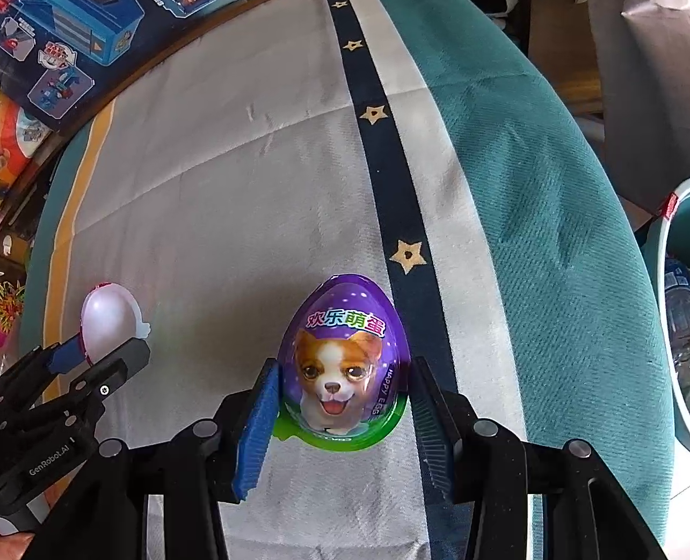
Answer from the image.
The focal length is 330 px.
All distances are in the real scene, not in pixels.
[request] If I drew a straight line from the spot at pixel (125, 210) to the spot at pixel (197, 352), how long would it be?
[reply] 158 millimeters
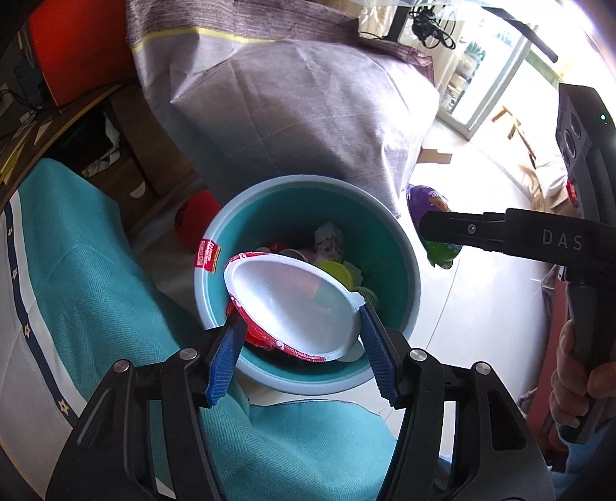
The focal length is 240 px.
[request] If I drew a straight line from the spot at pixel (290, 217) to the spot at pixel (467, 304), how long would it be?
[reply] 764 millimeters
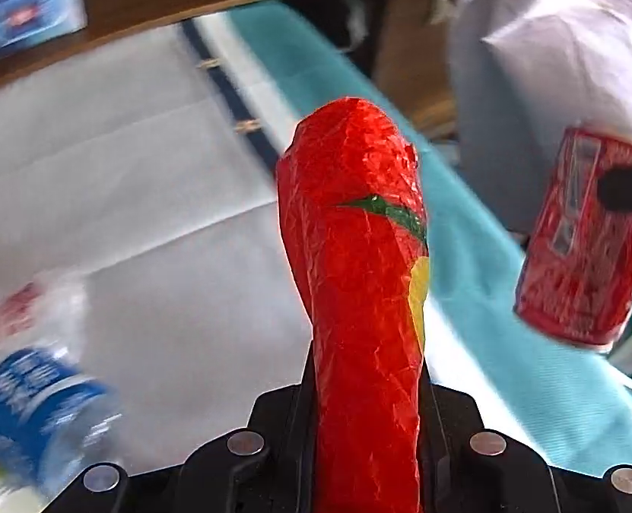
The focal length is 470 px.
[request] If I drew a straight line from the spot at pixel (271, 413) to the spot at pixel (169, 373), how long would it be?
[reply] 173 millimeters
